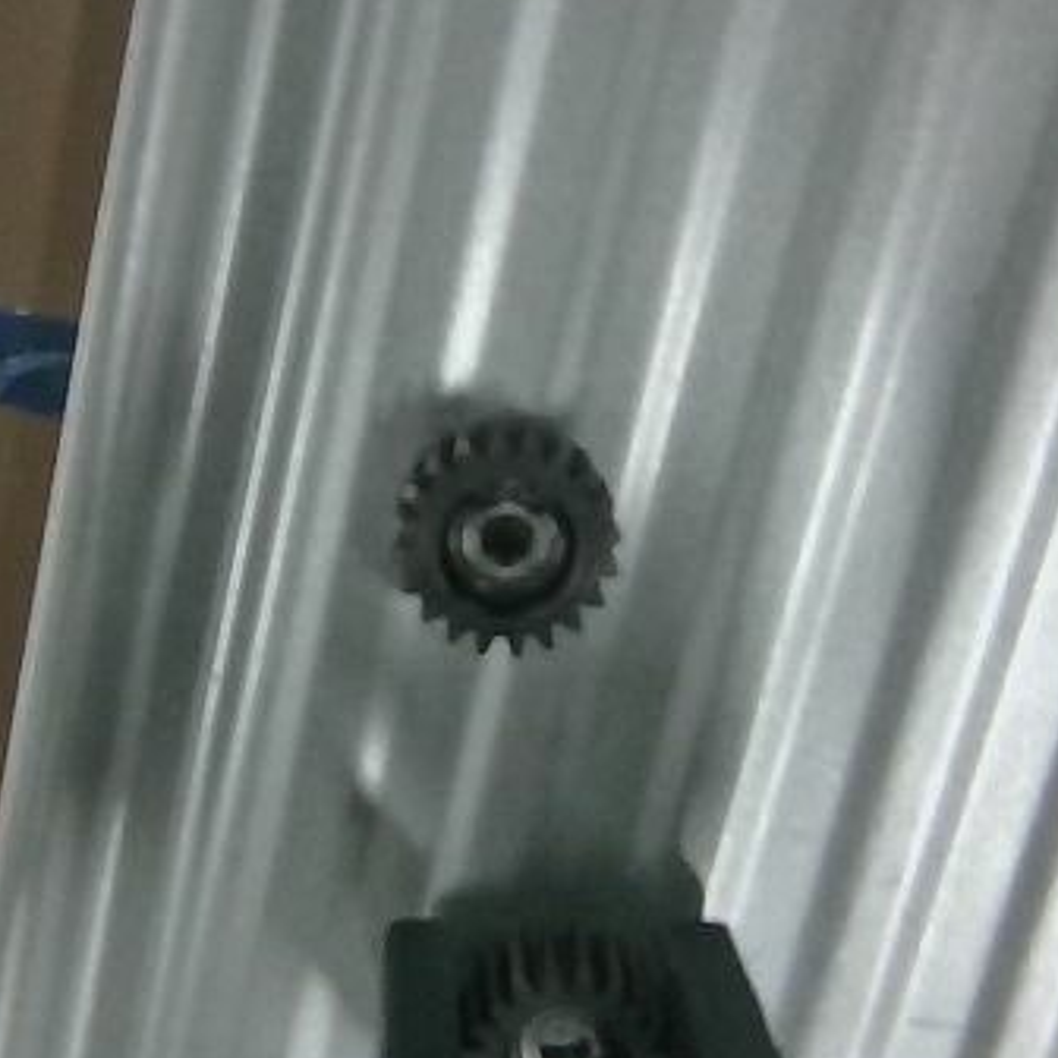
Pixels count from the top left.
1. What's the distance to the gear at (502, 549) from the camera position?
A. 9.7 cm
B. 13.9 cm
B.
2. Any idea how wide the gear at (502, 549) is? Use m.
0.020 m
